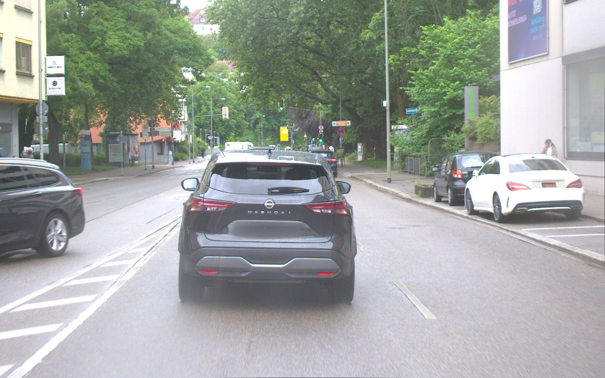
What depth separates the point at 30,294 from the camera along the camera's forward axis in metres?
12.4

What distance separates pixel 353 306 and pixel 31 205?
631 cm

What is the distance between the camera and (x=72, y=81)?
1979 inches

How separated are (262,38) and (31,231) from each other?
202 ft

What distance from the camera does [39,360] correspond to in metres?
8.77

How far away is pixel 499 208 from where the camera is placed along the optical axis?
2322 centimetres

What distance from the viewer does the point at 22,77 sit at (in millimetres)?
46167

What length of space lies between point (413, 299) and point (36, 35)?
3864 centimetres

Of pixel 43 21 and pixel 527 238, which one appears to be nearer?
pixel 527 238

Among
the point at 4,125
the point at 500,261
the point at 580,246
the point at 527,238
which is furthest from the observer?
the point at 4,125

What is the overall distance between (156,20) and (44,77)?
593 inches

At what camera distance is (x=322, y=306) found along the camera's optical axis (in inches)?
405

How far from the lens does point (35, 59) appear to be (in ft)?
159

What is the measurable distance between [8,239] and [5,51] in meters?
32.5

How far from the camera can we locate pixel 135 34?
61.4 meters

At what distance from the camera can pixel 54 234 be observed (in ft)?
50.2

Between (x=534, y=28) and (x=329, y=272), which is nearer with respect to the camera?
(x=329, y=272)

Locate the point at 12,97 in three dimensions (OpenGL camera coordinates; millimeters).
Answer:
(-12769, 3863, -47830)

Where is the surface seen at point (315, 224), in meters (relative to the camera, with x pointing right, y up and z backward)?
(0.14, -0.37, -10.14)

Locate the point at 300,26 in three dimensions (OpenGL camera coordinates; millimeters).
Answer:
(1, 10343, -70692)

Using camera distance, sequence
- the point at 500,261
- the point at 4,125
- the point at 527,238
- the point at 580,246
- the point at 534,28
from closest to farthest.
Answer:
the point at 500,261 → the point at 580,246 → the point at 527,238 → the point at 534,28 → the point at 4,125

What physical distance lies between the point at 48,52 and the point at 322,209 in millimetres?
37373
